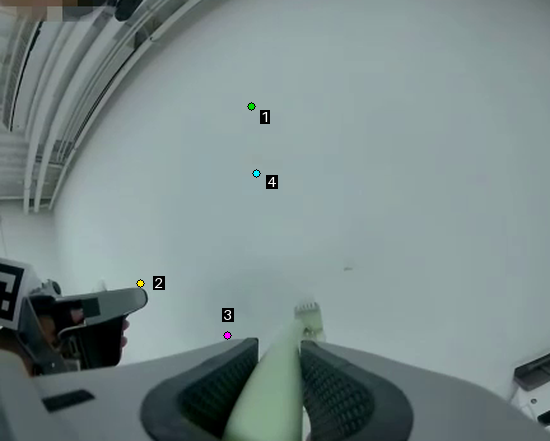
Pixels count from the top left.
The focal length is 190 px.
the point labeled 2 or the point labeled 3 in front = point labeled 3
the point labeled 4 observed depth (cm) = 64.0
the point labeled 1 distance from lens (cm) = 66.2
